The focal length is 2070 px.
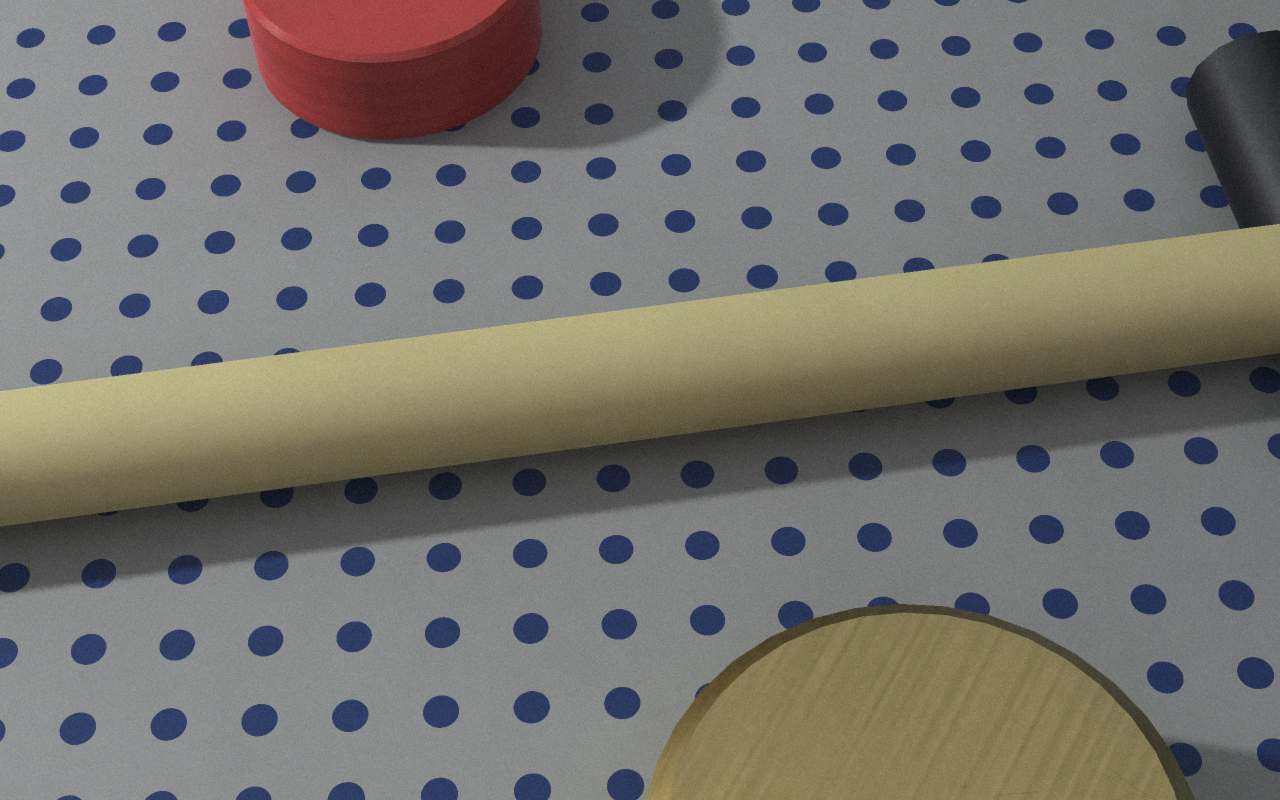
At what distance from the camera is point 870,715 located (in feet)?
1.05

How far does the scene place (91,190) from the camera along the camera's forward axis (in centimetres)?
43.6

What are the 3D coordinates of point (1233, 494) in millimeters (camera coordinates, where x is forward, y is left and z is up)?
(384, -110, -18)

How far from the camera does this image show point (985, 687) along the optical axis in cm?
32.2

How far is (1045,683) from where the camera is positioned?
32.2cm

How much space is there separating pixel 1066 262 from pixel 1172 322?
0.073 feet

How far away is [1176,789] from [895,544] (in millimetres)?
82

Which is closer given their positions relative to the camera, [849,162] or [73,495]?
[73,495]

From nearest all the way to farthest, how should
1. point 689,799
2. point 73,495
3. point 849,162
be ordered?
point 689,799, point 73,495, point 849,162

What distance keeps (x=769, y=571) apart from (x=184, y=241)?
143 millimetres

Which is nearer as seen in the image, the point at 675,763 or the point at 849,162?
the point at 675,763

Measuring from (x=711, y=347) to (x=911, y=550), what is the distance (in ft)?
0.17

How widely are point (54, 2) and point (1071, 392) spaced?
0.803ft

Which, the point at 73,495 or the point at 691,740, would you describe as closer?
the point at 691,740

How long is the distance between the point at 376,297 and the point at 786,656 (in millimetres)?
133

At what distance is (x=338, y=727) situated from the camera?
0.36 metres

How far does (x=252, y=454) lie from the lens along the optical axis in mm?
371

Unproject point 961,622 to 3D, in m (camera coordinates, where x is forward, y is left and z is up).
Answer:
(0.329, -0.051, -0.035)

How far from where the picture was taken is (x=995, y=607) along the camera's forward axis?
1.217 ft

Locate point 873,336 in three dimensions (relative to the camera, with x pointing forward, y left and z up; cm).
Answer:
(37.8, -4.3, 1.2)

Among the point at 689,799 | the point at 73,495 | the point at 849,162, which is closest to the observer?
the point at 689,799

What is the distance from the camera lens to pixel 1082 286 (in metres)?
0.38

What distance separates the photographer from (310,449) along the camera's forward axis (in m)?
0.37
